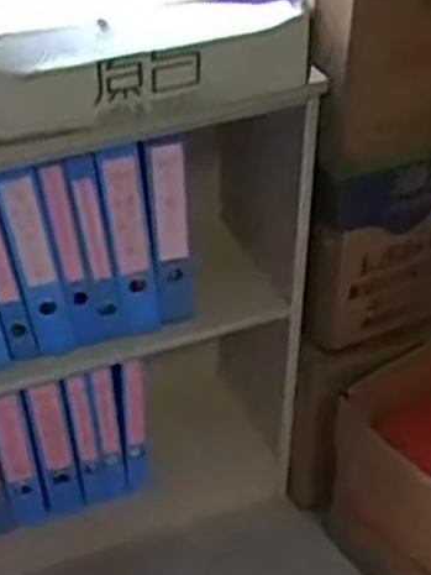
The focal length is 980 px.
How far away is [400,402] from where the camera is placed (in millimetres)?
1490

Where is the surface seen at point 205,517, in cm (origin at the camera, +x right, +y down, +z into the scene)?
(-1.7, 40.9, 171.7)

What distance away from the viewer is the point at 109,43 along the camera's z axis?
1.140 meters

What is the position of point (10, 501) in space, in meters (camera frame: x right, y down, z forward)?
(-0.332, 0.345, 1.547)

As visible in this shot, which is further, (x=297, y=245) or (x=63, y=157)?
(x=297, y=245)

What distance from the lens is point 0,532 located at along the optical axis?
156.7cm

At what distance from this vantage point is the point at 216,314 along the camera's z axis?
1500 millimetres

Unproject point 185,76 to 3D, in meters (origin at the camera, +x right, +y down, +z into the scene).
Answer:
(-0.036, -0.243, 1.178)

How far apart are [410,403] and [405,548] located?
0.217m

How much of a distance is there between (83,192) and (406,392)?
578mm

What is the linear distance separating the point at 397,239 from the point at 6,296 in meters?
0.563

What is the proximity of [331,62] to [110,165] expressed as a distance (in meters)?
0.323

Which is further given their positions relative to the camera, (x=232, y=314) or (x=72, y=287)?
(x=232, y=314)

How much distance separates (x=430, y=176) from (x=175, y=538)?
2.457 feet

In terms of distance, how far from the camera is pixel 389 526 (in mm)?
1465

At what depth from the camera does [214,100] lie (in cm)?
122.0

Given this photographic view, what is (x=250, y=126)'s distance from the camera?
4.232ft

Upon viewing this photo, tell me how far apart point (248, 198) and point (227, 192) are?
1.34 inches

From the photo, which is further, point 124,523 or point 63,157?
point 124,523

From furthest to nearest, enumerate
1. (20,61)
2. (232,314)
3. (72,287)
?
(232,314), (72,287), (20,61)

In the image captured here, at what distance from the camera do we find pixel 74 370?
4.741 ft

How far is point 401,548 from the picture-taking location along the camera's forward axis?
145.3 cm

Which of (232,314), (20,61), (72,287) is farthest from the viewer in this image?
(232,314)
